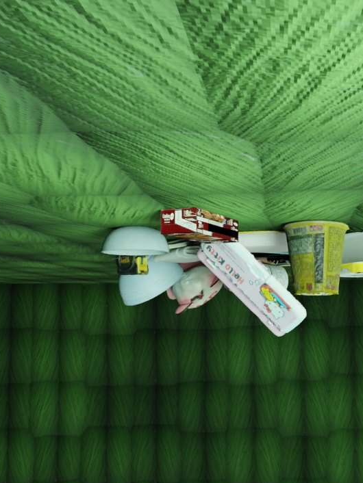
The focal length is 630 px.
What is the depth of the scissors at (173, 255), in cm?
112.0
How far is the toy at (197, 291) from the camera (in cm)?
145.0
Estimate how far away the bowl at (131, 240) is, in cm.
99.4
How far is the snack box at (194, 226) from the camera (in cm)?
86.5
